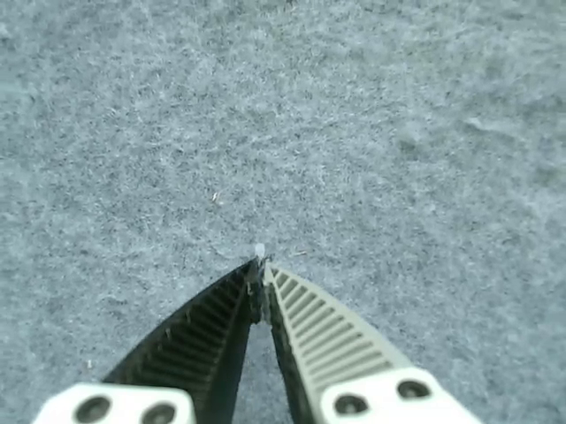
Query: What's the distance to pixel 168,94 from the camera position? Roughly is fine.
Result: 15 cm
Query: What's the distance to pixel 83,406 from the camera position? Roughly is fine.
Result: 7 cm
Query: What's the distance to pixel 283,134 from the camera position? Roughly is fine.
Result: 15 cm
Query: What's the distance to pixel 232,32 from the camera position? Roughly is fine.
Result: 15 cm
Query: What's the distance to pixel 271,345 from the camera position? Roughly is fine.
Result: 15 cm
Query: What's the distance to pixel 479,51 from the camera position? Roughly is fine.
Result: 14 cm
